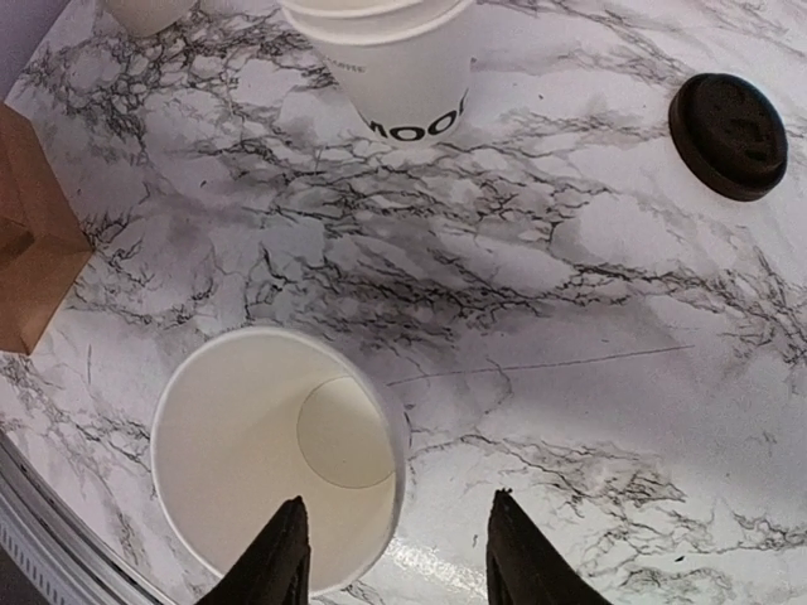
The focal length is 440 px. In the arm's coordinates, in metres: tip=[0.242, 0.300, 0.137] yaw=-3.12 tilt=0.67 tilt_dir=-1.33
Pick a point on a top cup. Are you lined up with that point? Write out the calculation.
Top cup: pixel (343, 18)
Spot straight below the gripper: (438, 445)
Error right in the image: about -0.018 m
Error up in the image: about 0.154 m
Image right, in the arm's axes = (cos(yaw), sin(yaw)) = (cos(-3.12), sin(-3.12)) = (-1.000, -0.022)
Image up, in the arm's axes = (-sin(yaw), cos(yaw)) = (0.022, -1.000)
Move = error right * image right + error up * image up = -0.018 * (-1.000, -0.022) + 0.154 * (0.022, -1.000) = (0.021, -0.154) m
Goal = tip + move = (0.242, 0.300) + (0.021, -0.154) = (0.263, 0.146) m
Distance to move = sqrt(0.021^2 + (-0.154)^2) = 0.155 m
Lined up (within 0.02 m)? 0.155 >= 0.02, so no
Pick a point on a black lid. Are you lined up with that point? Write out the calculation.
Black lid: pixel (726, 129)
Spot straight below the gripper: (438, 445)
Error right in the image: about 0.186 m
Error up in the image: about 0.168 m
Image right, in the arm's axes = (cos(yaw), sin(yaw)) = (cos(-3.12), sin(-3.12)) = (-1.000, -0.022)
Image up, in the arm's axes = (-sin(yaw), cos(yaw)) = (0.022, -1.000)
Move = error right * image right + error up * image up = 0.186 * (-1.000, -0.022) + 0.168 * (0.022, -1.000) = (-0.182, -0.172) m
Goal = tip + move = (0.242, 0.300) + (-0.182, -0.172) = (0.060, 0.128) m
Distance to move = sqrt((-0.182)^2 + (-0.172)^2) = 0.250 m
Lined up (within 0.02 m)? 0.250 >= 0.02, so no
